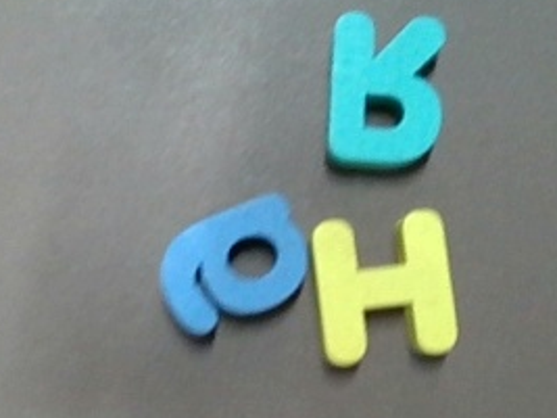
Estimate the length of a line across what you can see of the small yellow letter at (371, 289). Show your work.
Physical size: about 2.9 cm
Opposite edges: (318, 296), (448, 279)
Size in the image = sqrt((448 - 318)^2 + (296 - 279)^2) = 131 px
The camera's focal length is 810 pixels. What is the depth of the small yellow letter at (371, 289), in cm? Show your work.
Distance from the camera = focal length * physical size / size in the image = 810 * 2.9 / 131 = 17.9 cm
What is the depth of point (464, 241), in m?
0.188
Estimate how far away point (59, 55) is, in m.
0.192
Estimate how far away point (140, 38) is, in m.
0.192
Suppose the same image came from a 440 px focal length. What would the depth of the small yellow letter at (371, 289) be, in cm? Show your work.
Distance from the camera = focal length * physical size / size in the image = 440 * 2.9 / 131 = 9.7 cm
